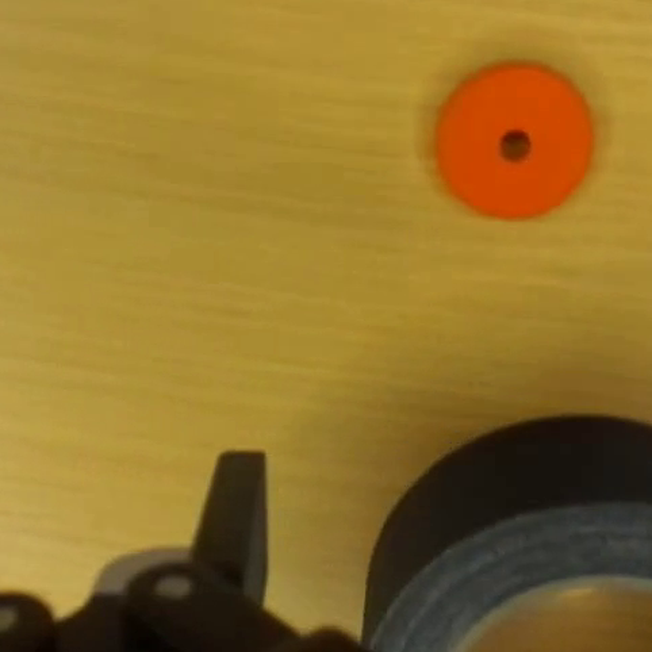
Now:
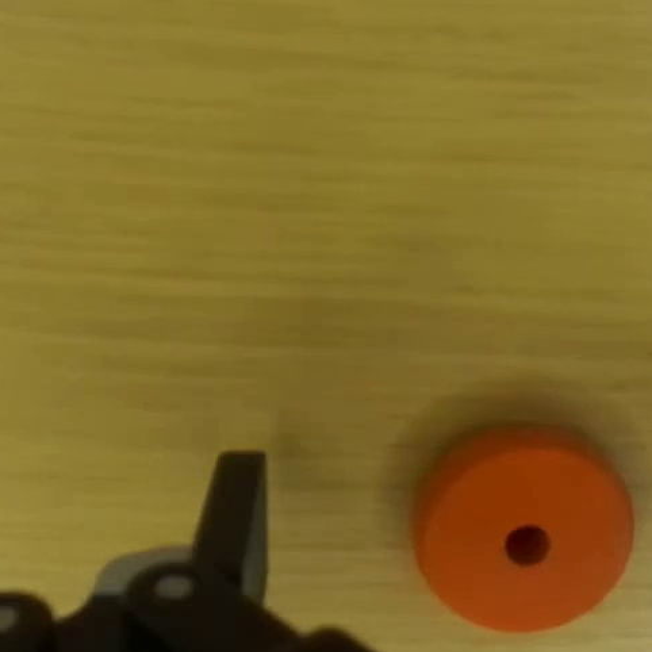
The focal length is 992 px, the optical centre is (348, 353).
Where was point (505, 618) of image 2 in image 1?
[506, 194]
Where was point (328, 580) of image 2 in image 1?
[384, 169]
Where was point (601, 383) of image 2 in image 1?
[588, 24]
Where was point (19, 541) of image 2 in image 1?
[174, 121]
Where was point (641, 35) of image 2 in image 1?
out of view
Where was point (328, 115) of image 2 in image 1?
out of view
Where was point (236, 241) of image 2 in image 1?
out of view
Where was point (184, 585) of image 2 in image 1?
on the gripper
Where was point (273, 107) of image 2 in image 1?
out of view
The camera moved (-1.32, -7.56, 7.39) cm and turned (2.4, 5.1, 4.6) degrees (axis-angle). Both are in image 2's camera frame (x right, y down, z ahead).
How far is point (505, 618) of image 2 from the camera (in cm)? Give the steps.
In image 1: (506, 194)
Lens distortion: small
With the camera's turn undone = (506, 194) rotated by (-2.4, -5.1, -4.6) degrees = (405, 229)
Parallax in y = 229 - 618 = -389 px
Pixels from centre = 229 - 353 = -124 px
Depth = (focal length * move down - pixels from centre * move ahead) / parallax = (992 * (-7.56) - (-124) * 7.39) / (-389) = (-7499.52 - (-916.36)) / (-389) = -6583.16 / (-389) = 16.9 cm
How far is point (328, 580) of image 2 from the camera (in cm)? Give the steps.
In image 1: (384, 169)
Lens distortion: small
With the camera's turn undone = (384, 169) rotated by (-2.4, -5.1, -4.6) degrees = (283, 213)
Parallax in y = 213 - 580 = -367 px
Pixels from centre = 213 - 353 = -140 px
Depth = (focal length * move down - pixels from centre * move ahead) / parallax = (992 * (-7.56) - (-140) * 7.39) / (-367) = (-7499.52 - (-1034.6)) / (-367) = -6464.92 / (-367) = 17.6 cm
